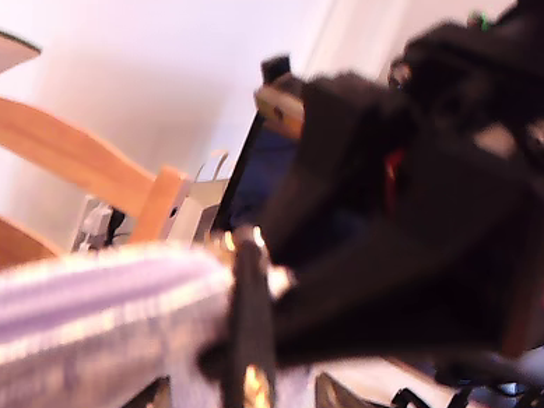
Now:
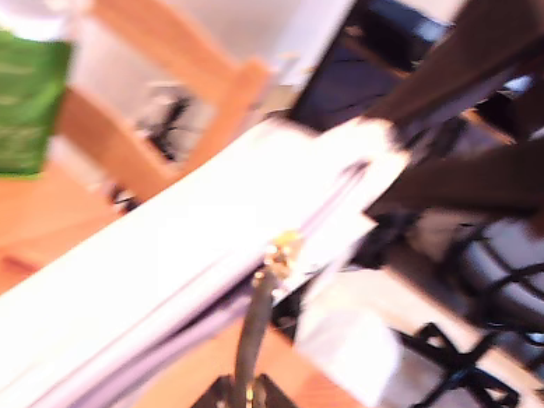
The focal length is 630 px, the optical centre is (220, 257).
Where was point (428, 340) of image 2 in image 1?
[406, 407]
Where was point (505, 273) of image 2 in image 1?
hidden
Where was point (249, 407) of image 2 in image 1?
on the gripper
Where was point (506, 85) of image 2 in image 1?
hidden
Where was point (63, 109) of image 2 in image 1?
out of view
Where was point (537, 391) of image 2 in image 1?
out of view
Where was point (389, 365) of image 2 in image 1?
out of view
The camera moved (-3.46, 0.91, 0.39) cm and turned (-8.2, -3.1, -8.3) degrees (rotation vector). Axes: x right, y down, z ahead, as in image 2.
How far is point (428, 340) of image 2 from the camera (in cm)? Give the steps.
In image 1: (406, 407)
Lens distortion: small
Without the rotation = (406, 407) rotated by (8.2, 3.1, 8.3) degrees = (421, 343)
Parallax in x = 421 - 428 = -7 px, too small to triangulate
Estimated depth ~ 263.5 cm
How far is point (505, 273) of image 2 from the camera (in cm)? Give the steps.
In image 1: hidden, so can't triangulate
Estimated depth ~ 215.9 cm
